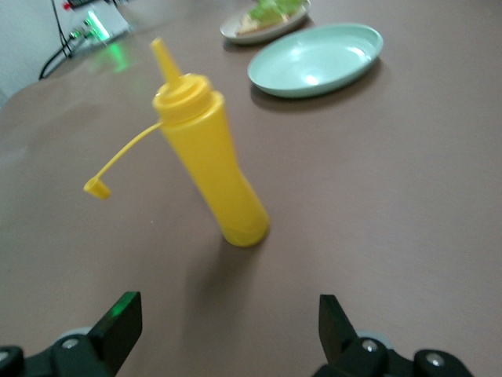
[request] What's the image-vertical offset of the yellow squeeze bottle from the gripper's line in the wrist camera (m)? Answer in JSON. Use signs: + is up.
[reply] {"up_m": 0.106}
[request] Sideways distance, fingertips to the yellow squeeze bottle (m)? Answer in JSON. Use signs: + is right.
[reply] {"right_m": -0.027}
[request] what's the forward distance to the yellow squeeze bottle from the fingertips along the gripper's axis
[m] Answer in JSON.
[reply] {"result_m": 0.036}
